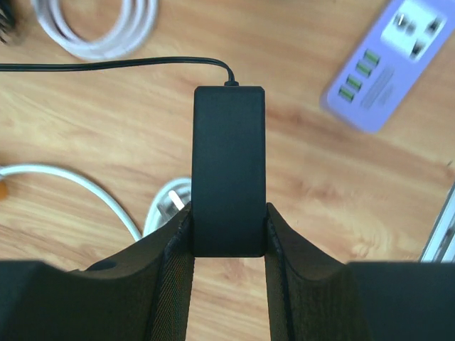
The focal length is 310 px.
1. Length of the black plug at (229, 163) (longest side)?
About 7.0cm.
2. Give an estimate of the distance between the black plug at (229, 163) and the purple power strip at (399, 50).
About 17.6cm.
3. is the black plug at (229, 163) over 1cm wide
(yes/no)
Yes.
